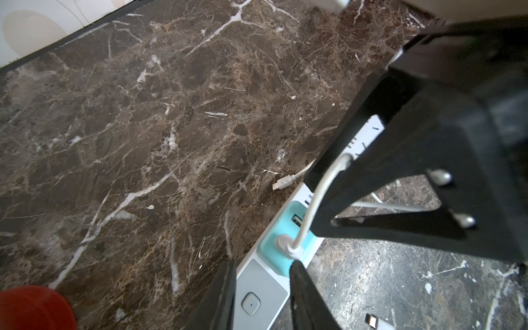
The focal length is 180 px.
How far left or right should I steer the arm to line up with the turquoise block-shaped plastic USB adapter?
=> 23 mm right.
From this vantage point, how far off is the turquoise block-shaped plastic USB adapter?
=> 157 mm.
